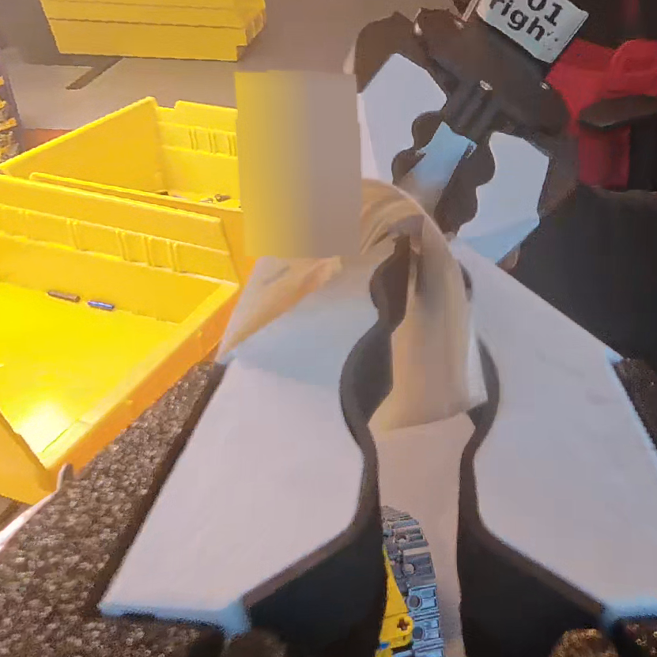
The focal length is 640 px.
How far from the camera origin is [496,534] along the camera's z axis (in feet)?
0.229

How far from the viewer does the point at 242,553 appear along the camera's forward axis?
0.237ft

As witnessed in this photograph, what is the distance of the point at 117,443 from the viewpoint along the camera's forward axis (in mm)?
90

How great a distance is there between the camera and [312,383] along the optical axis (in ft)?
0.309

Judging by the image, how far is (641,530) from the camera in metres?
0.067

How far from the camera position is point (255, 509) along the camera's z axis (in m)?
0.077

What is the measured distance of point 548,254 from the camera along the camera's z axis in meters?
0.421

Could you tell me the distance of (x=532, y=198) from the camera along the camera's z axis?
0.204m

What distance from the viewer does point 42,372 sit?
518 mm
